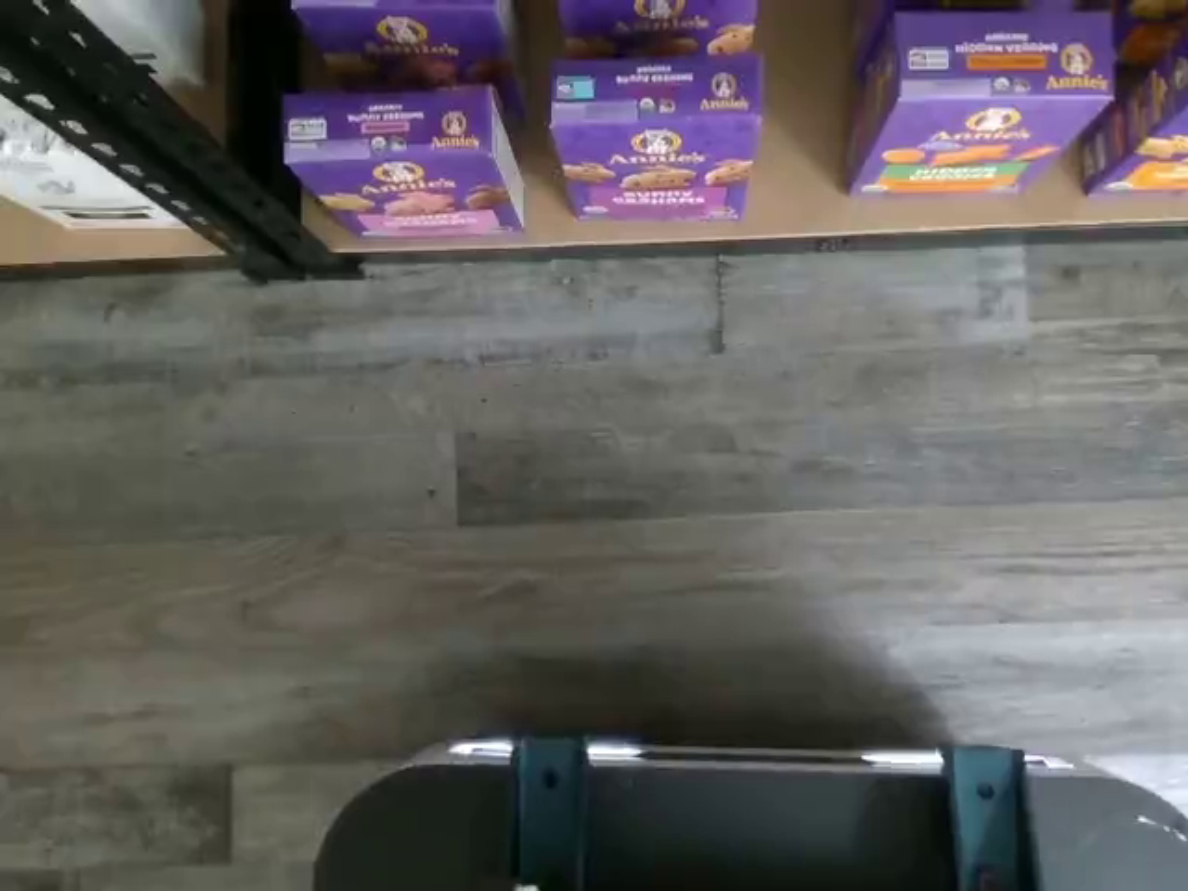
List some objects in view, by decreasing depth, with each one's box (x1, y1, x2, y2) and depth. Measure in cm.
white plastic package: [0, 97, 184, 230], 82.2 cm
purple snack box: [1082, 39, 1188, 195], 81.2 cm
purple snack box: [293, 0, 523, 117], 79.7 cm
purple snack box: [284, 87, 523, 238], 75.5 cm
purple snack box: [551, 56, 763, 221], 75.4 cm
purple snack box: [850, 11, 1116, 195], 73.3 cm

